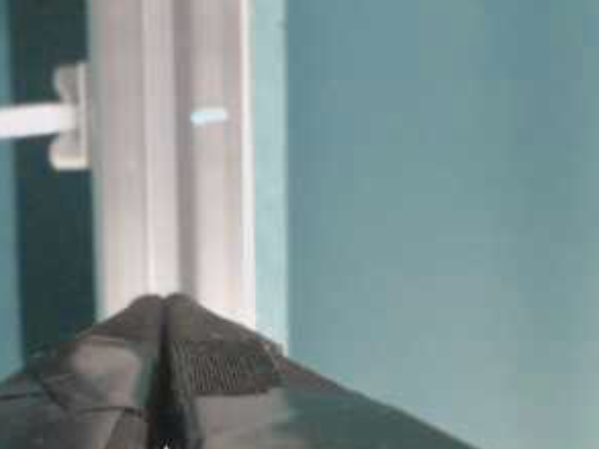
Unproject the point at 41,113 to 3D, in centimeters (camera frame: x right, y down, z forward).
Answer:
(-5.2, -2.3, 26.2)

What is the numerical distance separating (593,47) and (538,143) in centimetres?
2.6

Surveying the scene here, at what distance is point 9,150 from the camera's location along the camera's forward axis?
306 mm

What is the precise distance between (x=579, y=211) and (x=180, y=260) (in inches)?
4.43

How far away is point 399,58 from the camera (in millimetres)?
315

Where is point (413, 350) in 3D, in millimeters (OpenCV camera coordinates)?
(28, 31, 321)

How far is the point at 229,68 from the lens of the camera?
25.1 cm

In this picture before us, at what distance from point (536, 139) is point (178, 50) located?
4.16 inches

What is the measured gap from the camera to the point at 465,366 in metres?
0.323

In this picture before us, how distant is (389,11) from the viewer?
1.028 ft

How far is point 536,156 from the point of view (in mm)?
320

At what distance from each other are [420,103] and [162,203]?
0.285ft

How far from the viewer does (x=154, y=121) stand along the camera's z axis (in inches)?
9.90

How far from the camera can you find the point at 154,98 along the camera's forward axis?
25.1cm

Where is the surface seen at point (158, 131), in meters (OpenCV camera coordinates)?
(-0.027, -0.018, 0.252)

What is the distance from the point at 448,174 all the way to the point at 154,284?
9.3cm

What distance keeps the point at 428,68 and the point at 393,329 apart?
64 mm

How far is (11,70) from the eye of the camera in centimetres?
30.5
